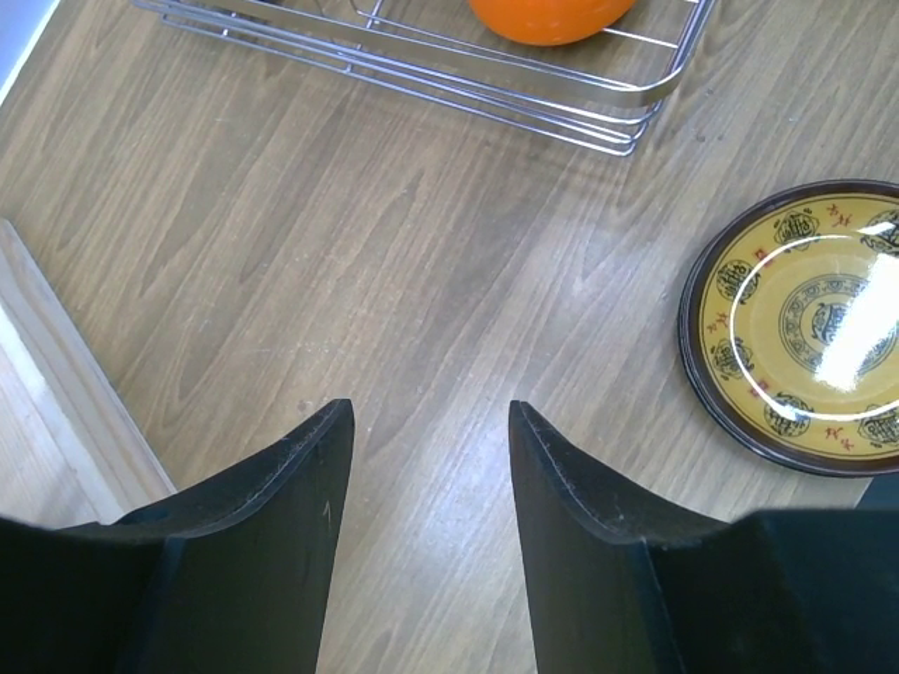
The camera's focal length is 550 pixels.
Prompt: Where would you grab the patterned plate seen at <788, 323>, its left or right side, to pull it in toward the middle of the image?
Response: left

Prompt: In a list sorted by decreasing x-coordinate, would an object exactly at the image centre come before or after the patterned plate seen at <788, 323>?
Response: after

